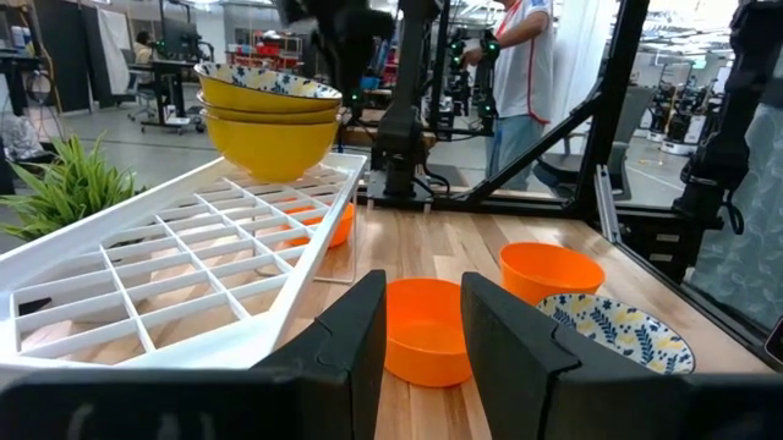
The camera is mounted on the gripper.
> Is moving left what the patterned bowl at (x=613, y=323) must do to come in line with the stationary gripper?
yes
> Should the gripper go down or up in the frame to narrow its gap to the patterned bowl at (x=613, y=323)?
down
> Relative to the patterned bowl at (x=613, y=323), where is the orange bowl at (x=545, y=269) along the camera's left/right, up/down and forward/back axes? (Unit: mm)
left: 17 mm, up: 36 mm, forward: 129 mm
